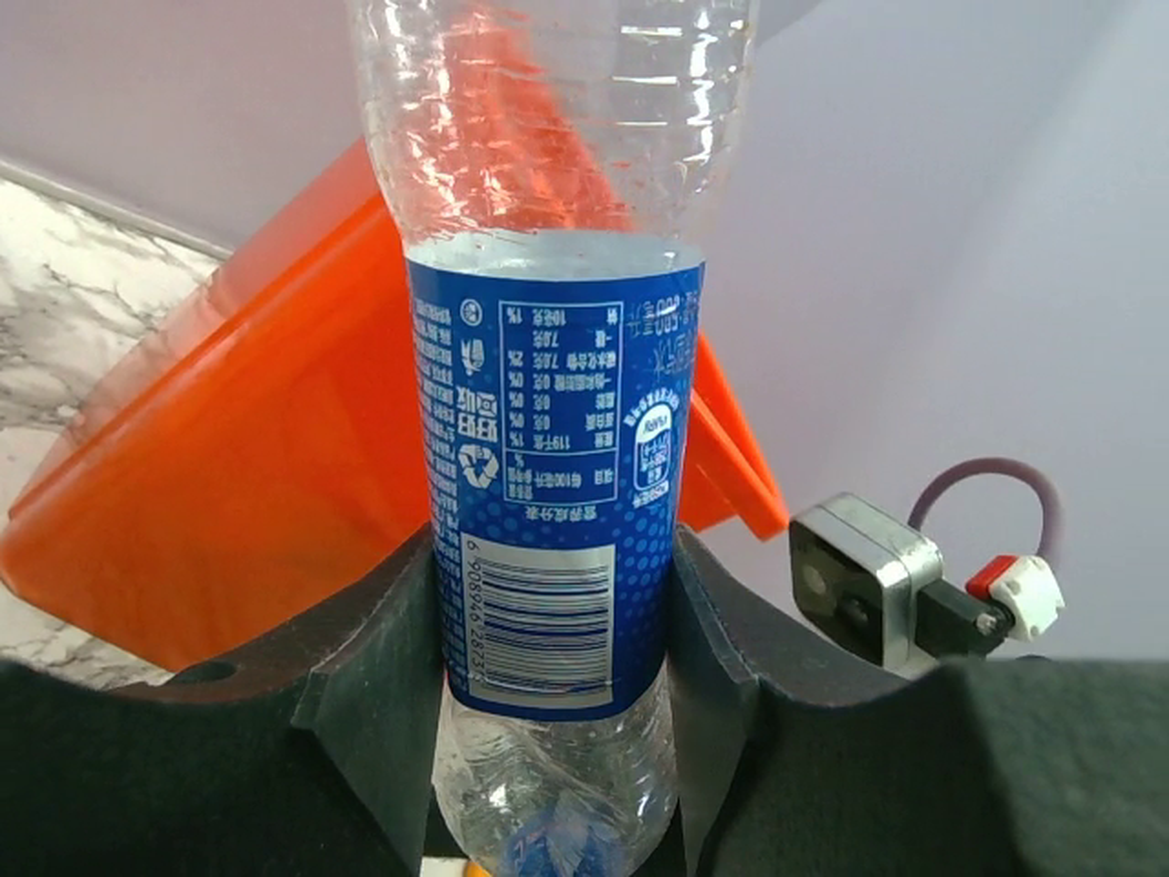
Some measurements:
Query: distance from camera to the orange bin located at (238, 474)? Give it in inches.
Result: The camera is 14.0 in from the orange bin located at (238, 474).
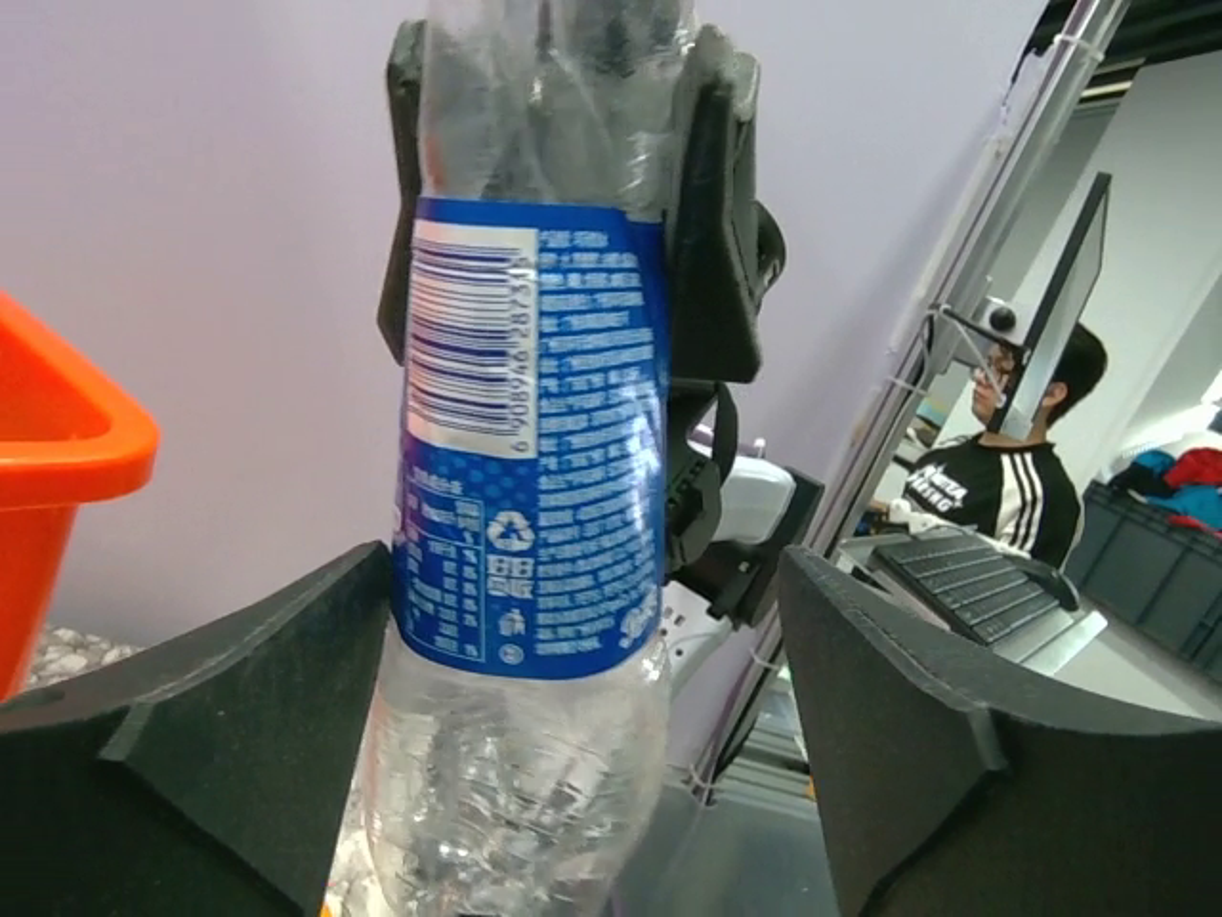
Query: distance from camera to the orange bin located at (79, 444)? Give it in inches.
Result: The camera is 11.0 in from the orange bin located at (79, 444).
